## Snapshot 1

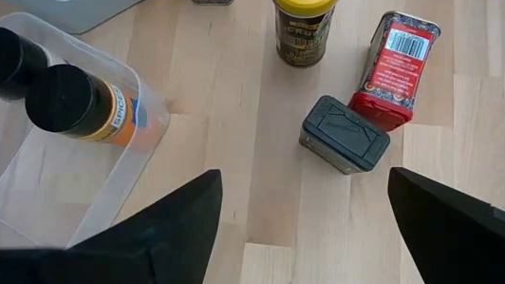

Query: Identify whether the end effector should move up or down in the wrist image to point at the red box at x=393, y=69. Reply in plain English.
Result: For pointing at the red box at x=393, y=69, the required shift in the wrist image is up.
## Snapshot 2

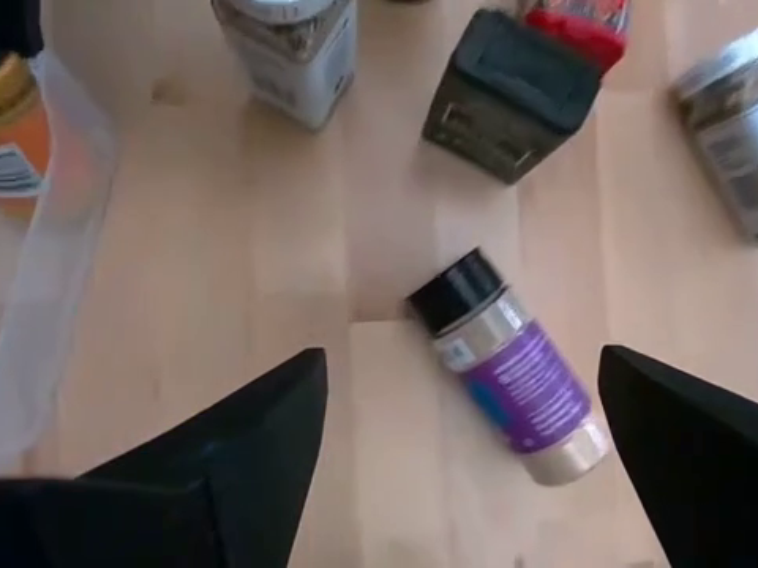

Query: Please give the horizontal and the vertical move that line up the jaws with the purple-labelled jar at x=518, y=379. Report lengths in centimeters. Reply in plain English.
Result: Centering the claw on the purple-labelled jar at x=518, y=379 means moving it 3.6 cm to the right and 6.4 cm down.
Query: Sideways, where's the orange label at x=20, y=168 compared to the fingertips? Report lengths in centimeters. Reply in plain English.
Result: The horizontal offset in the image from the tool tip to the orange label at x=20, y=168 is 16.0 cm to the left.
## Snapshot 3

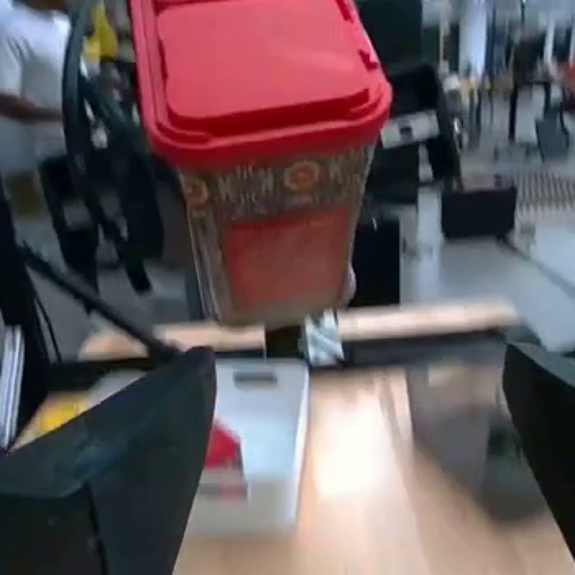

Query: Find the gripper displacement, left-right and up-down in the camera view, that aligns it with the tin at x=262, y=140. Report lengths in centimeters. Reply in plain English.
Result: In its own frame, the gripper should go toward the tin at x=262, y=140 by 1.8 cm to the left and 4.6 cm up.
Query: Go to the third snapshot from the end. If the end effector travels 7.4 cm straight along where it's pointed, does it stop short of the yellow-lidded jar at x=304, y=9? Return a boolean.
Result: true
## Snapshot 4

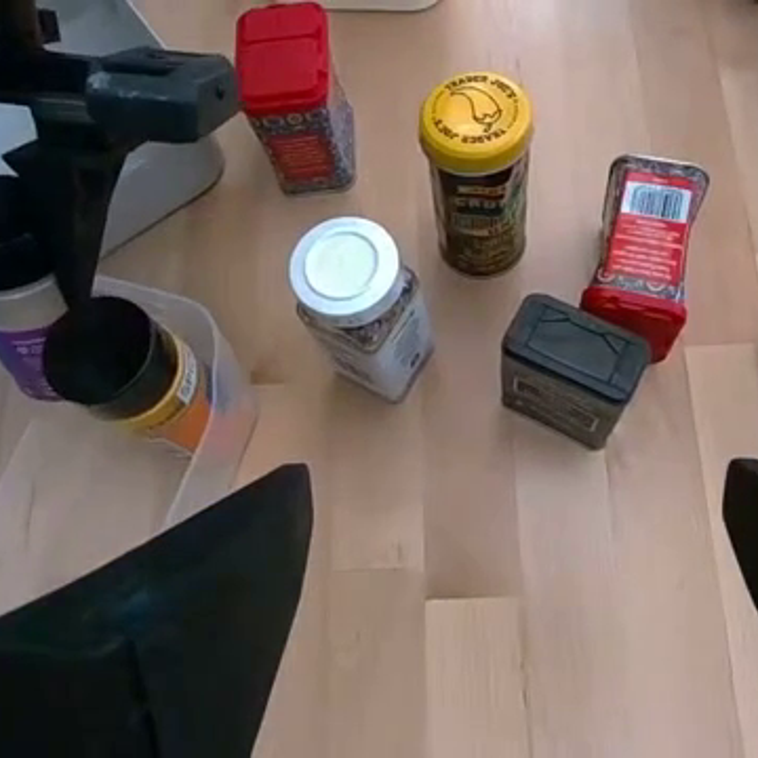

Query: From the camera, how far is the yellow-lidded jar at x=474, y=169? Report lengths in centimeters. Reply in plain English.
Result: The yellow-lidded jar at x=474, y=169 appears at a camera distance of 29.3 cm.
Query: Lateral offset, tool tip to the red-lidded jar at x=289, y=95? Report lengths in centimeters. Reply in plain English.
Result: The horizontal offset in the image from the tool tip to the red-lidded jar at x=289, y=95 is 9.0 cm to the left.
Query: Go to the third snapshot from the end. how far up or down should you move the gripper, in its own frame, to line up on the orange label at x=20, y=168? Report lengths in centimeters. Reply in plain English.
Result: The vertical component of the orange label at x=20, y=168's offset from the gripper axis, in the wrist image, is 2.9 cm up.
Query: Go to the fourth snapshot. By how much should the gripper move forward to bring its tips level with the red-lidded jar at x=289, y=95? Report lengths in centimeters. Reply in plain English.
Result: In the gripper's forward direction, the gap from the tips to the red-lidded jar at x=289, y=95 measures 26.9 cm.
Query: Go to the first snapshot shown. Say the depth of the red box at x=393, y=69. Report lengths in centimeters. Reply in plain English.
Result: The range from the camera to the red box at x=393, y=69 is 23.5 cm.
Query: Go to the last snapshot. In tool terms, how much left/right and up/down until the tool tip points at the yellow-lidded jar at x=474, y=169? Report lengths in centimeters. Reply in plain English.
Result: In its own frame, the gripper should go toward the yellow-lidded jar at x=474, y=169 by 0.0 cm to the left and 3.6 cm up.
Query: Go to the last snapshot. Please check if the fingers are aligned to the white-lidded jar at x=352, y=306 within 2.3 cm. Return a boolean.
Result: false
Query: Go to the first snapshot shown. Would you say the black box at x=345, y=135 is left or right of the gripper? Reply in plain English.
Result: Relative to my fingers, the black box at x=345, y=135 is on my right.
